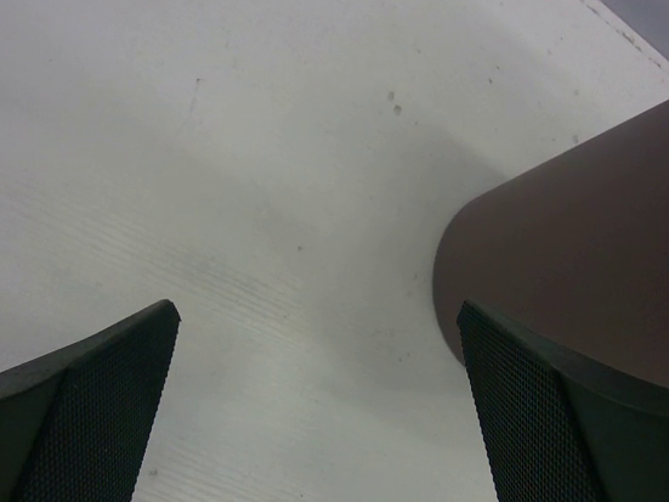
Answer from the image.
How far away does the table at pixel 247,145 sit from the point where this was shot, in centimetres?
29.9 centimetres

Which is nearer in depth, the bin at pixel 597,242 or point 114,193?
the bin at pixel 597,242

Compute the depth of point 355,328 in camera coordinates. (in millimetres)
306 millimetres

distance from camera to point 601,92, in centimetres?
43.5 centimetres

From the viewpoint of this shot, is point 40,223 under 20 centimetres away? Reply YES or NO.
NO

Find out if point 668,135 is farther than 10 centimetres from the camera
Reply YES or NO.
YES

